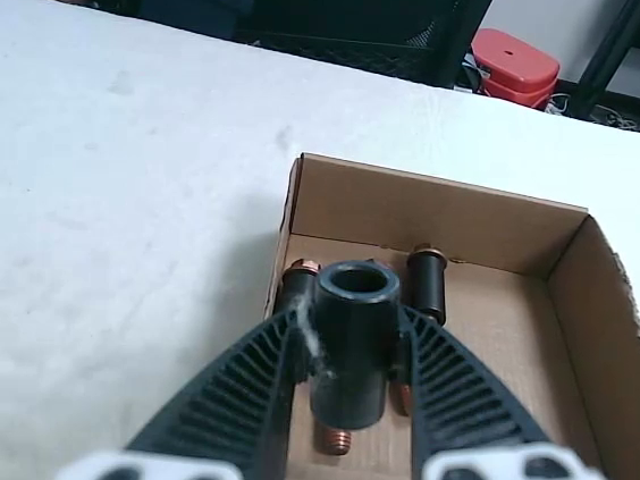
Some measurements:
Input: The length of the black sleeve is what? (in mm)
Output: About 43 millimetres
Input: Set the gripper width for the black sleeve: how wide is it? (in mm)
Output: About 20 millimetres
Input: Please identify which of the cardboard box and the black sleeve is nearest the camera.
Output: The black sleeve
